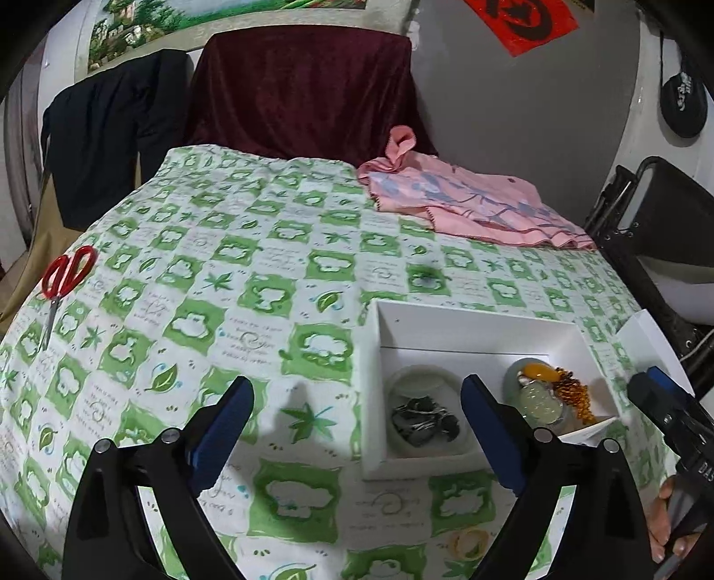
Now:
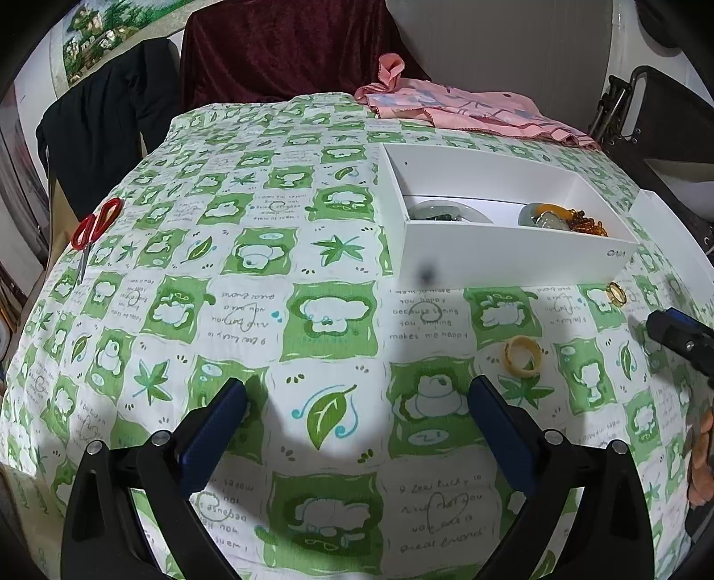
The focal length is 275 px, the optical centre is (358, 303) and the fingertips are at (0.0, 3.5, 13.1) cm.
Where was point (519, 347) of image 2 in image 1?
[470, 533]
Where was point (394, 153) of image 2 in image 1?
[386, 310]
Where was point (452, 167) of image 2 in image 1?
[443, 326]
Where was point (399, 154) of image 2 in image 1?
[391, 312]
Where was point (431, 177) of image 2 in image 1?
[419, 332]
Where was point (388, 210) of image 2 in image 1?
[368, 380]
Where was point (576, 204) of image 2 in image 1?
[565, 362]
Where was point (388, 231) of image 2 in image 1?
[363, 401]
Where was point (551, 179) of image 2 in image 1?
[544, 332]
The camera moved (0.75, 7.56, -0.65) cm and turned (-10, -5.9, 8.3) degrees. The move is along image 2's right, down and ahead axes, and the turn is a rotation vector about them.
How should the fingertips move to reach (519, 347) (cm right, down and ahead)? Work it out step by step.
Match in image 1: (470, 533)
Lens distortion: too large to triangulate
Depth by eye ≈ 12.2 cm
Right of the camera ≈ 8.2 cm
Down from the camera ≈ 2.2 cm
Offset = (right, down, depth) - fingertips = (8.2, 2.2, 12.2) - (0.0, 3.5, 13.1) = (8.2, -1.3, -0.9) cm
Between the fingers? no
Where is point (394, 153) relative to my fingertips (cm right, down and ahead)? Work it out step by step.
Match in image 1: (386, 310)
Lens distortion: too large to triangulate
Depth by eye ≈ 17.0 cm
Right of the camera ≈ 2.5 cm
Down from the camera ≈ -10.5 cm
Offset = (right, down, depth) - fingertips = (2.5, -10.5, 17.0) - (0.0, 3.5, 13.1) = (2.5, -14.0, 3.9) cm
Between the fingers? no
